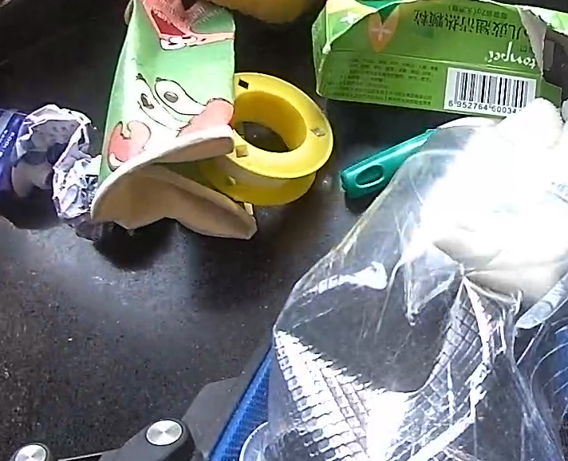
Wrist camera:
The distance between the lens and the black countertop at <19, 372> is 0.201 m.
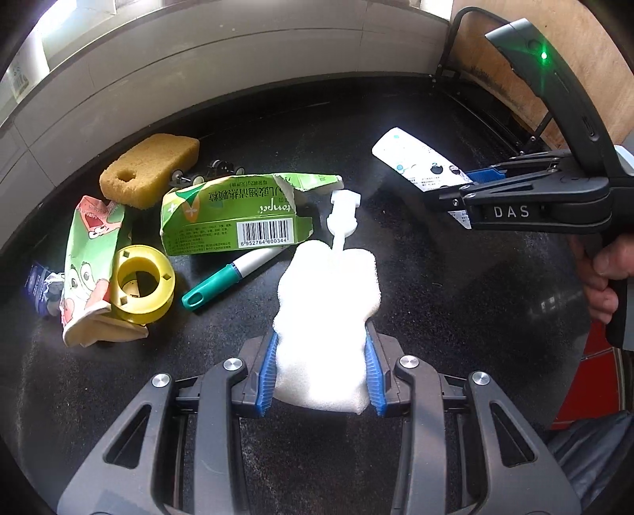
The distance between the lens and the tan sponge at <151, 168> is 0.160 m.
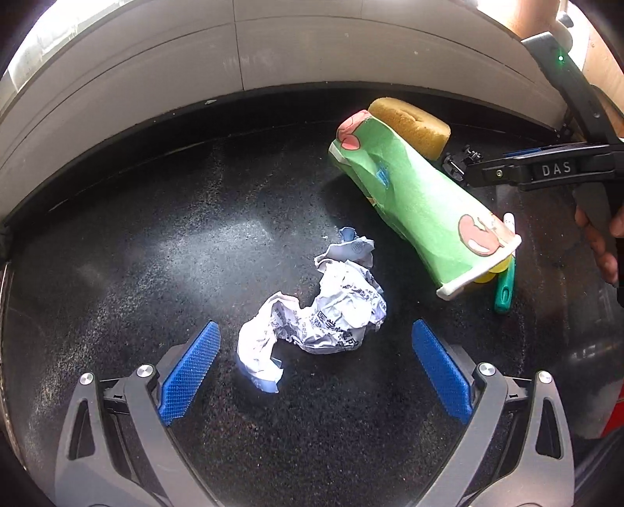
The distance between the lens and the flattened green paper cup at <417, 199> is 0.099 m.
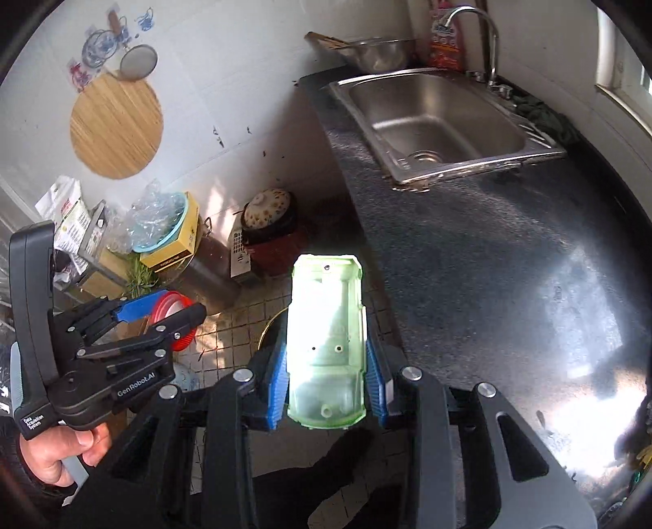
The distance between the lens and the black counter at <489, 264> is 0.242 m.
